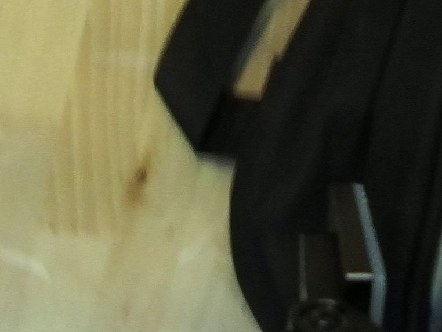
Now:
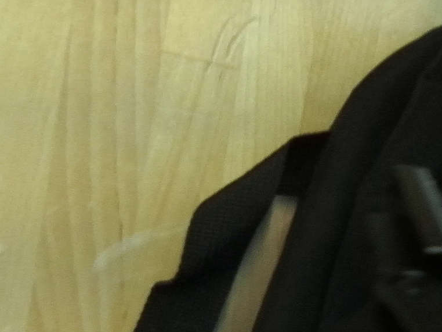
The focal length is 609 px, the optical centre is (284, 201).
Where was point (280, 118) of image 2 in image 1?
out of view
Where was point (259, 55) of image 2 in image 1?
out of view
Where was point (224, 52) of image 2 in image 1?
out of view
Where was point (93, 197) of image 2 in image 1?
out of view
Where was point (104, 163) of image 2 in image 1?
out of view
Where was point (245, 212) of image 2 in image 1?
out of view
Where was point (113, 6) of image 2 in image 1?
out of view
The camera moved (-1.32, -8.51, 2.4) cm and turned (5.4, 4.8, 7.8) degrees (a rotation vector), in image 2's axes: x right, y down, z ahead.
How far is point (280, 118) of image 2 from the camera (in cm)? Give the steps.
In image 1: out of view, so can't triangulate
Estimated depth ≈ 22.5 cm
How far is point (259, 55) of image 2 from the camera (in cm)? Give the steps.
In image 1: out of view, so can't triangulate
Estimated depth ≈ 21.7 cm
